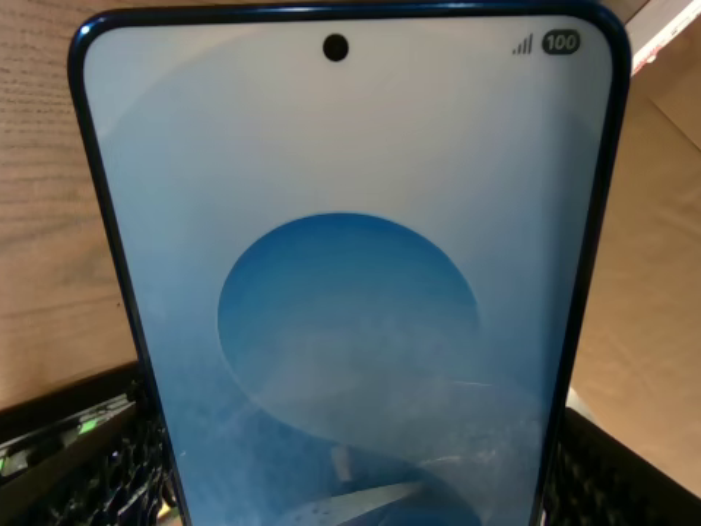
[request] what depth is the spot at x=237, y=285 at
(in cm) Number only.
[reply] 7.6
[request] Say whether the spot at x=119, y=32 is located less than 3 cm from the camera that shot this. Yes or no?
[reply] no
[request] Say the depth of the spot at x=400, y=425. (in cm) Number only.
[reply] 8.5
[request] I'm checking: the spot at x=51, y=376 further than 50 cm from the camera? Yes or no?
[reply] no
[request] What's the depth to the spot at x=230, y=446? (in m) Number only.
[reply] 0.089
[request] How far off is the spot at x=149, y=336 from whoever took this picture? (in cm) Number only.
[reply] 8.0
